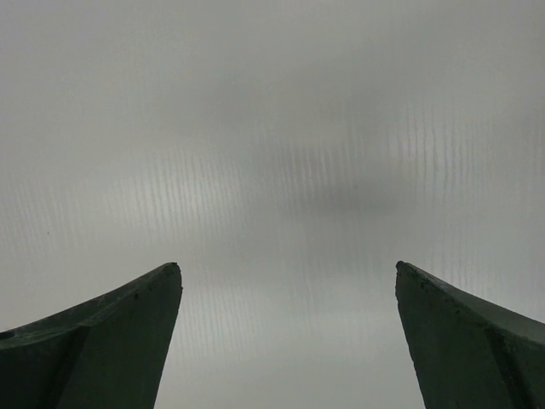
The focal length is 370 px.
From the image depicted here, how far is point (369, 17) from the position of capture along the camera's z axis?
19.8cm

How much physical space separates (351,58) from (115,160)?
15.9 cm

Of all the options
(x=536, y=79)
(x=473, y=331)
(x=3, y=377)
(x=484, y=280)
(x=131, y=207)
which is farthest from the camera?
(x=131, y=207)

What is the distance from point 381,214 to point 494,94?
0.289ft

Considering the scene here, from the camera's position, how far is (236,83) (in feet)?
0.719

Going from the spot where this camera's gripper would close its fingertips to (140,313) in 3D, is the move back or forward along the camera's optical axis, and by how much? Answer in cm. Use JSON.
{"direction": "back", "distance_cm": 4.1}

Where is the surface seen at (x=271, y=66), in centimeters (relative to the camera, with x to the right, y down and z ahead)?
(-0.1, -7.9, 21.3)

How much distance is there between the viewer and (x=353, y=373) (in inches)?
9.28

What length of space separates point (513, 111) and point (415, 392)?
0.179 meters

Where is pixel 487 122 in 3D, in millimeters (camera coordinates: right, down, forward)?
(117, -45, 195)

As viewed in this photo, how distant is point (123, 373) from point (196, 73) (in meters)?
0.175

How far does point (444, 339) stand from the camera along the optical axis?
9.7cm

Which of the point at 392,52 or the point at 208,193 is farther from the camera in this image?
the point at 208,193

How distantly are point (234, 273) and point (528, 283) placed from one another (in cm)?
17.7

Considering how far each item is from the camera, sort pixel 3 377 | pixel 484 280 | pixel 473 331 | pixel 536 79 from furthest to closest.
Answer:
pixel 484 280 → pixel 536 79 → pixel 473 331 → pixel 3 377

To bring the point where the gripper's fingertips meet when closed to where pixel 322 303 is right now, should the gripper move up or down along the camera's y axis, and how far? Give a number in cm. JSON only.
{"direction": "down", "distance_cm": 3.5}

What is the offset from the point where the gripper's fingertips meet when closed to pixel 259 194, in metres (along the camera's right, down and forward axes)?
(-0.014, -0.034, 0.080)

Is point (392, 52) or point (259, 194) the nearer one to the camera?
point (392, 52)

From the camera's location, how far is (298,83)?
0.695ft

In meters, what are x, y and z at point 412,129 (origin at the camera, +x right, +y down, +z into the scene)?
(0.078, -0.042, 0.203)

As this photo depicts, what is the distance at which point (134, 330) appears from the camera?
0.104m

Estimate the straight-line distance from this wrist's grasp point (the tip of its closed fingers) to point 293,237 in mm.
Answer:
81

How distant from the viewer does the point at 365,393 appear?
237mm

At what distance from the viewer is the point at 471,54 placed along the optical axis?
0.626 feet

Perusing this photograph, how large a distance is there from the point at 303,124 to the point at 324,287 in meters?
0.100

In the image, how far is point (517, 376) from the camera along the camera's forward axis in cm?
6.5

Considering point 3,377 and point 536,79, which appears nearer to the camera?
point 3,377
